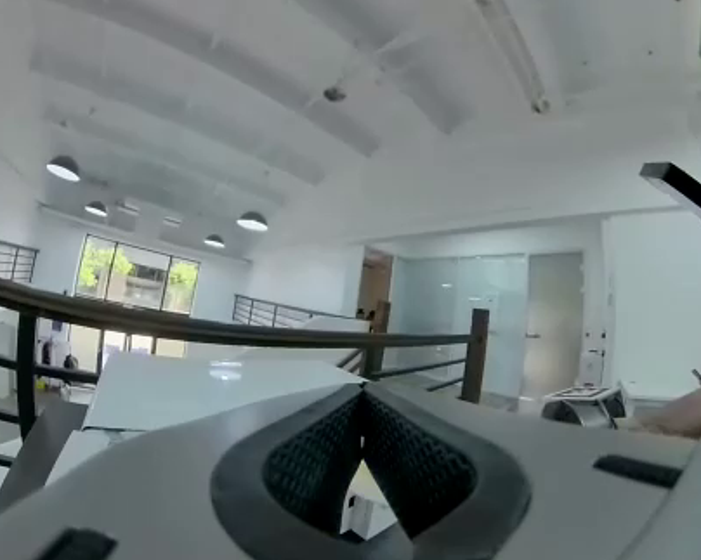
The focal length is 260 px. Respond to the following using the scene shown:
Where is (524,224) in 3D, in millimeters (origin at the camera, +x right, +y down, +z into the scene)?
(1895, -572, 2471)

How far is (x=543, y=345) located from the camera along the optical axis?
3.652 m

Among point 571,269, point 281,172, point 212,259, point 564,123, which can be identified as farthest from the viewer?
point 212,259

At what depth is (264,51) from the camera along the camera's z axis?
238.5 cm

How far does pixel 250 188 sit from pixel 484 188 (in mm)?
4841

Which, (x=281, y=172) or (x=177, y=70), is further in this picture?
(x=281, y=172)

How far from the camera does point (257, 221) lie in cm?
436.1

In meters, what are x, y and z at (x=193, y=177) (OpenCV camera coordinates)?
(-3.547, -2.215, 5.134)

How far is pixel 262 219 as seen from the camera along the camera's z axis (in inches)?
174.42

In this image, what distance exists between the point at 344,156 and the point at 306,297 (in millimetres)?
2916

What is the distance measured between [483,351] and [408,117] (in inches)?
125.76

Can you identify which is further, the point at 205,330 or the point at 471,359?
the point at 471,359

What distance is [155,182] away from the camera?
17.269 ft

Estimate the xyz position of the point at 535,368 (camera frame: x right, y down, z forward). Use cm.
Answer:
(299.6, 152.6, 369.7)

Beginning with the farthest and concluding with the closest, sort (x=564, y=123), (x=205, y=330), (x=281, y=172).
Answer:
1. (x=281, y=172)
2. (x=564, y=123)
3. (x=205, y=330)

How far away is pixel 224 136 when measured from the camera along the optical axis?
3.902m

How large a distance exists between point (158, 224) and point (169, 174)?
4.355 feet

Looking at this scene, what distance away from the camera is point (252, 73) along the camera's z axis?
8.853 feet

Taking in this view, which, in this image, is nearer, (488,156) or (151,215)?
(488,156)

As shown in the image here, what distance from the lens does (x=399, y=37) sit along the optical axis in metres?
1.795

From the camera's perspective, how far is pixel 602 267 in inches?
117.96

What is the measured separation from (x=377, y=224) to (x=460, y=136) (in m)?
1.760

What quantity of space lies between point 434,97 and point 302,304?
4442mm
